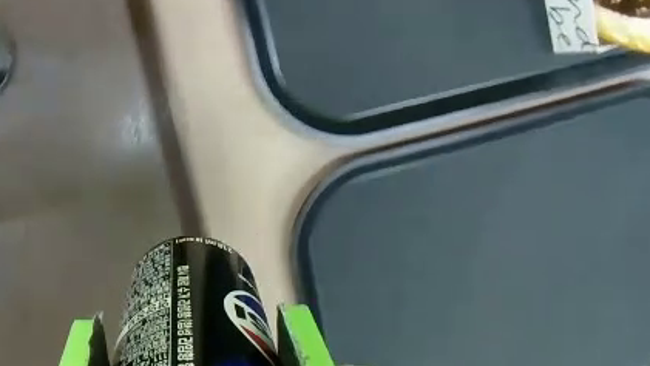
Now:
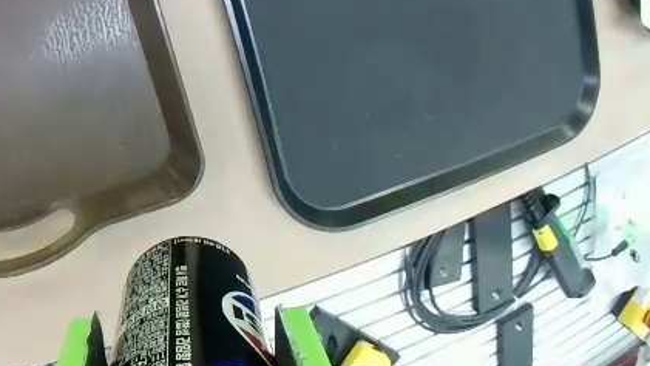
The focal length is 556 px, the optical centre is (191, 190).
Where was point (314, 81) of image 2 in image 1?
[384, 355]
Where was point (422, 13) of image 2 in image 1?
[511, 283]
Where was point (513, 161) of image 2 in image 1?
out of view
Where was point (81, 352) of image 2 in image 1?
on the gripper
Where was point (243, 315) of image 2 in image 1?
on the gripper
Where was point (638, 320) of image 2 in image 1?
out of view
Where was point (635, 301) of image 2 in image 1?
out of view
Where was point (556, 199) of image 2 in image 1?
out of view
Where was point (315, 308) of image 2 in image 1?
out of view
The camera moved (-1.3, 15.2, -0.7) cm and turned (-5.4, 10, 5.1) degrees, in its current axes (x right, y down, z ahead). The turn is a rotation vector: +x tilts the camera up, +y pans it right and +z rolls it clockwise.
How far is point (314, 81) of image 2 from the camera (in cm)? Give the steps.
Same point in image 1: (384, 355)
Lens distortion: too large to triangulate
Depth ≈ 40.1 cm
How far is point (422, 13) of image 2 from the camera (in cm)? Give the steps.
Same point in image 1: (511, 283)
Lens distortion: too large to triangulate
Depth ≈ 39.5 cm
